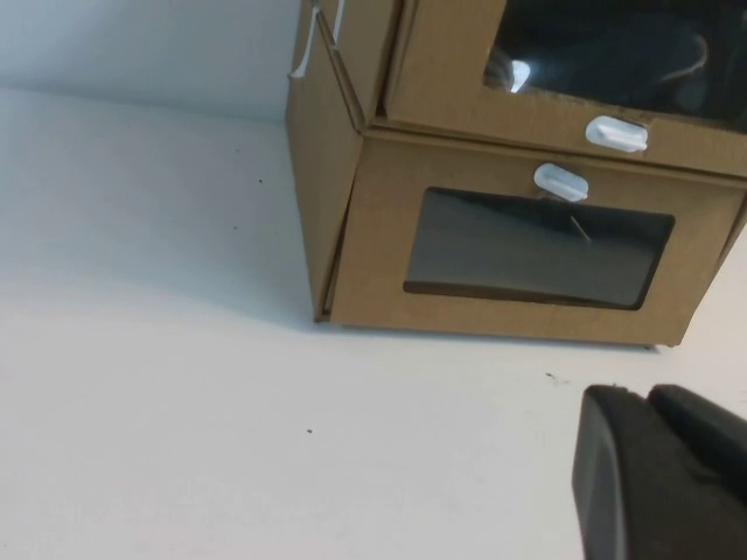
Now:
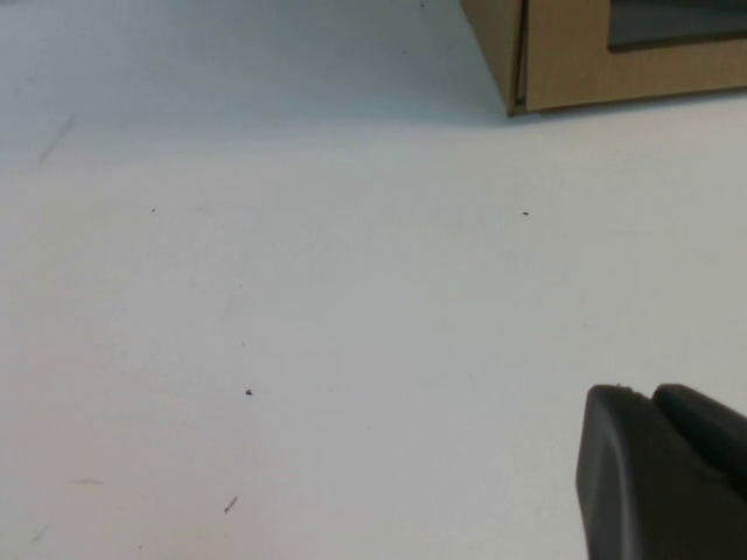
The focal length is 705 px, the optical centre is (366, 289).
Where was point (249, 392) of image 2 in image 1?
out of view
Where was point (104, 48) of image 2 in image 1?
out of view
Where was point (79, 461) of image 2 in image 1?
out of view
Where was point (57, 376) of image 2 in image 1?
out of view
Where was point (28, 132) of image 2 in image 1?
out of view
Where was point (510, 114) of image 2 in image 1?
[316, 320]
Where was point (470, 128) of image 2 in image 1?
[279, 328]
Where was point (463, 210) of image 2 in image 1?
[255, 417]
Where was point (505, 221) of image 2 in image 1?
[290, 435]
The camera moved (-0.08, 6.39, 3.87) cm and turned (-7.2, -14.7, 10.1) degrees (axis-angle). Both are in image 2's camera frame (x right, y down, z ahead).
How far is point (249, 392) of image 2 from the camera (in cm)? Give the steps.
Match in image 1: out of view, so can't triangulate
Depth by eye ≈ 28.9 cm
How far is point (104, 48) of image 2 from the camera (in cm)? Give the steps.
Match in image 1: out of view, so can't triangulate
Depth by eye ≈ 57.7 cm
